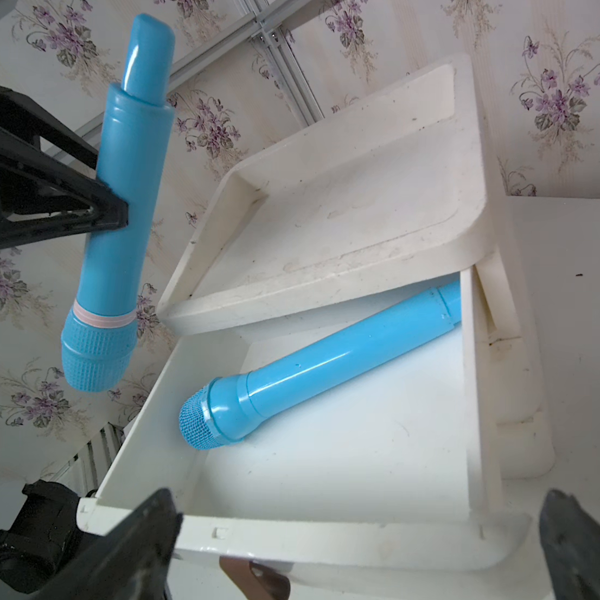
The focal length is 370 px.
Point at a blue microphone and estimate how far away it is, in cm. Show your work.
Location: (97, 337)
Endpoints: (88, 391), (160, 21)
Span in pixels = sqrt((160 - 88)^2 + (391 - 21)^2) = 377 px
Physical span: about 22.0 cm
Distance = focal length * physical span / span in pixels = 370 * 22.0 / 377 = 21.6 cm
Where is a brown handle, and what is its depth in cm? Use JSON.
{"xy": [260, 581], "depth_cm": 17.5}
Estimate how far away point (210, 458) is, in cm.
29.3
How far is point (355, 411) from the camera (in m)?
0.257
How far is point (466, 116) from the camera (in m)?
0.243
